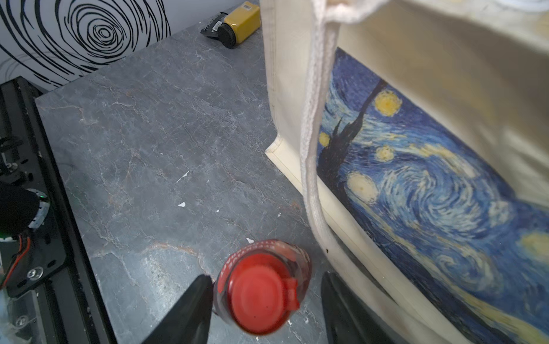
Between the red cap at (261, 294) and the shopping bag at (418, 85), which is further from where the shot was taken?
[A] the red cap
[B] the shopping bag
[B]
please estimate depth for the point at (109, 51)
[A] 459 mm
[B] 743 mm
[A]
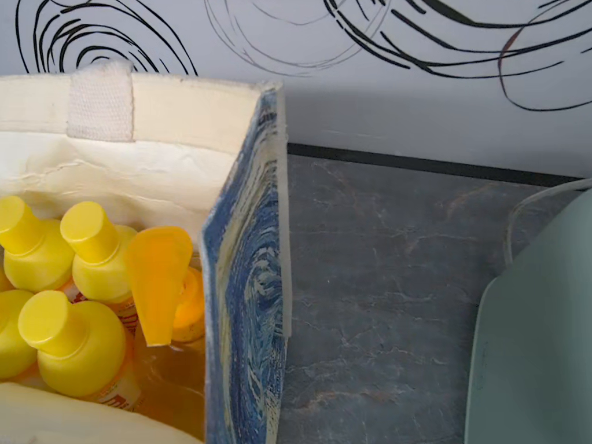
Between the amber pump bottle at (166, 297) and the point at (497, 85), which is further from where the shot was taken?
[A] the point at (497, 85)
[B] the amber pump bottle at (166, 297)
[A]
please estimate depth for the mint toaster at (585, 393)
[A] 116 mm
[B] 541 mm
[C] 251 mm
[C]
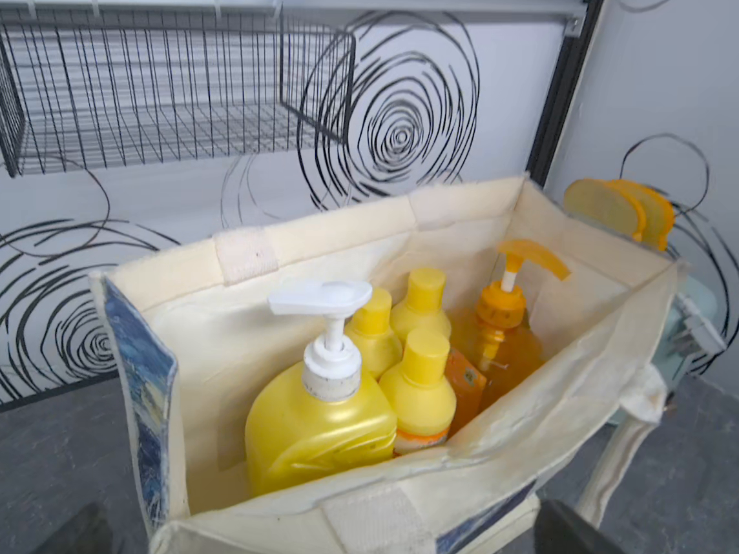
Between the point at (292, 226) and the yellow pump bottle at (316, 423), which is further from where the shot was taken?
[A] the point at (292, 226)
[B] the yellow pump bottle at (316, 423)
[A]
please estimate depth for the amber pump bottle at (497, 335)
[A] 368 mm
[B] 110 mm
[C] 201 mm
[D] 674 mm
[A]
